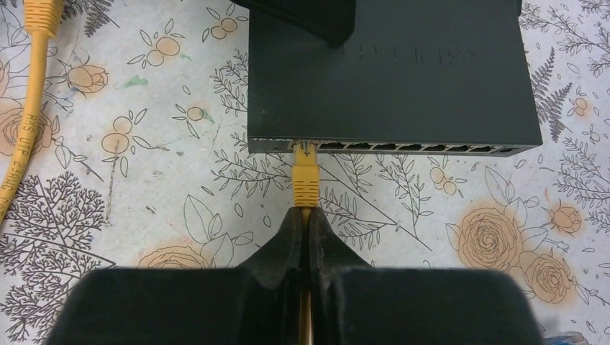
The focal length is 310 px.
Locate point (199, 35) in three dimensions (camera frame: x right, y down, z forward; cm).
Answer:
(-6.2, -8.0, 17.7)

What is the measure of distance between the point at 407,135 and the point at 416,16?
6.9 centimetres

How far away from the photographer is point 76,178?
150 millimetres

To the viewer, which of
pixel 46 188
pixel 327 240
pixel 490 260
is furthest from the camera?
pixel 490 260

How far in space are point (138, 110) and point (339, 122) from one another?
105mm

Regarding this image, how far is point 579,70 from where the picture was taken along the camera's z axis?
21.7 cm

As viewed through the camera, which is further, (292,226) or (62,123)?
(62,123)

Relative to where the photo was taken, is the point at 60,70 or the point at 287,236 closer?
the point at 287,236

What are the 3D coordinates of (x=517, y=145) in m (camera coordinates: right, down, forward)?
(0.113, -0.016, 0.166)

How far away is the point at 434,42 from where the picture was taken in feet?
0.549

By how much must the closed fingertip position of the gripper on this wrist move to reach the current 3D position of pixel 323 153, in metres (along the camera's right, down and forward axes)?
(0.009, -0.031, 0.023)

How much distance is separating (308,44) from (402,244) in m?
0.116

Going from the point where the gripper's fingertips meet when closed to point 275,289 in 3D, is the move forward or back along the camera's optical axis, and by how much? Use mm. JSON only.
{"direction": "back", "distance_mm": 106}

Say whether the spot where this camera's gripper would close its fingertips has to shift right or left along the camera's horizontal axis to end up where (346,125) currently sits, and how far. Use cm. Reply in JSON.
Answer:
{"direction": "right", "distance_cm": 1.9}

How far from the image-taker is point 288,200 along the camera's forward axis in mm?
164

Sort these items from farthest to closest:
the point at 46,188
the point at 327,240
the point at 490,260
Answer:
the point at 490,260, the point at 46,188, the point at 327,240

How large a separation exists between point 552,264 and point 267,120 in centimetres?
18.3

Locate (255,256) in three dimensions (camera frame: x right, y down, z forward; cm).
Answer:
(-1.5, 2.3, 8.9)

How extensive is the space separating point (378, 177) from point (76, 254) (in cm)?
15.5

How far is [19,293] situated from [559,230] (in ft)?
0.936

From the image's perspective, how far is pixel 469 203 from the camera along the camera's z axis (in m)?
0.181

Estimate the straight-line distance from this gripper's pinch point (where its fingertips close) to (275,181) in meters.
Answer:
0.028

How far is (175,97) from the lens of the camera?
16.7cm

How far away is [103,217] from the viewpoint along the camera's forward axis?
148 millimetres

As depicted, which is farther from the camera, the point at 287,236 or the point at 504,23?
the point at 504,23

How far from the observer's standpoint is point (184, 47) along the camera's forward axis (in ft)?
0.569

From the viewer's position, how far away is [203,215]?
15.6 centimetres
